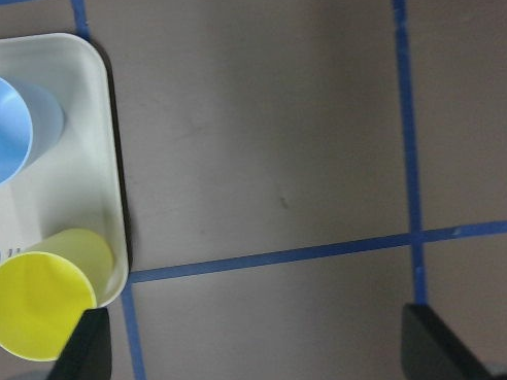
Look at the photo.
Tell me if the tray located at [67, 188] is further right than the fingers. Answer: No
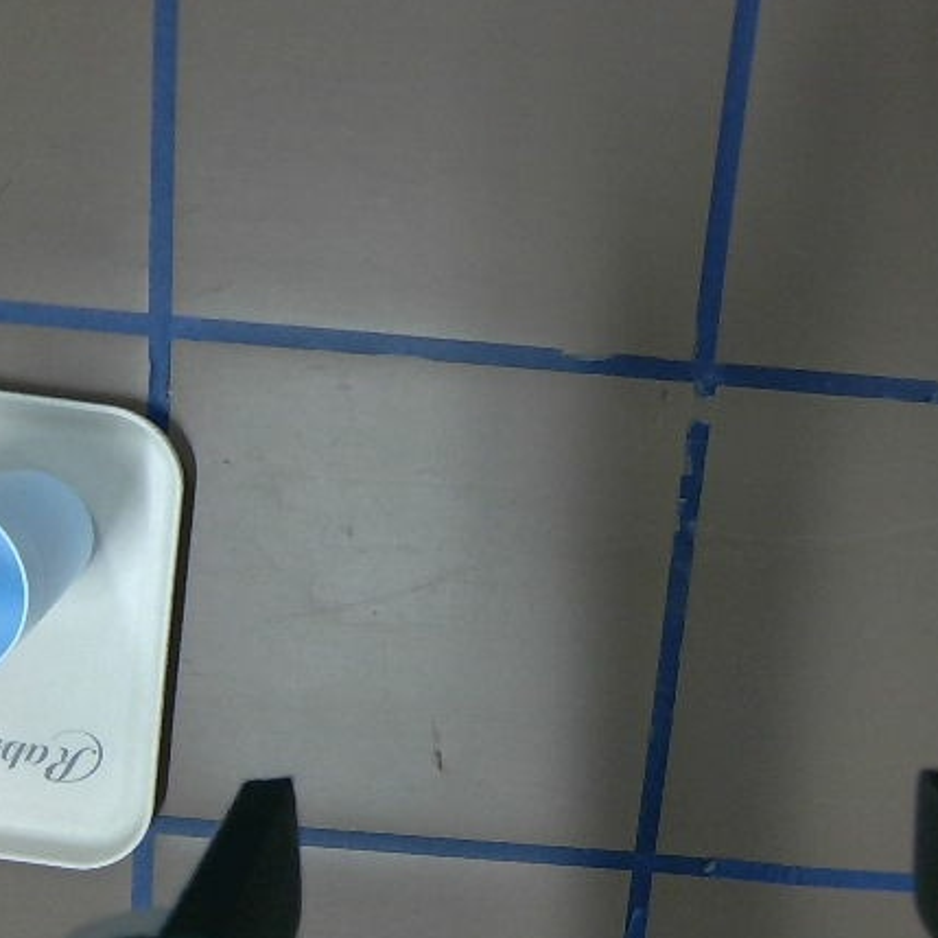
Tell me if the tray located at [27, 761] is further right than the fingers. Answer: No
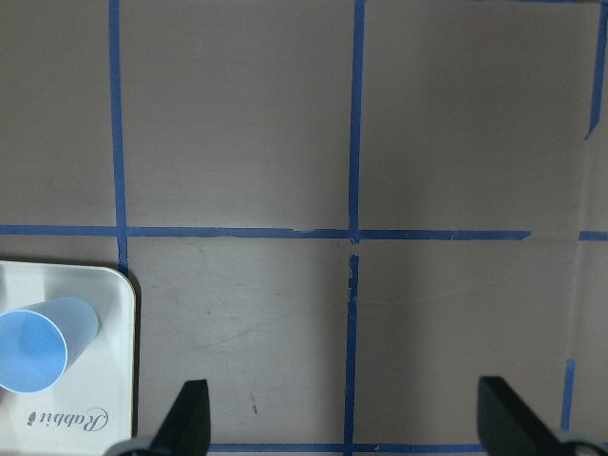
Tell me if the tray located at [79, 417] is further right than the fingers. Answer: No
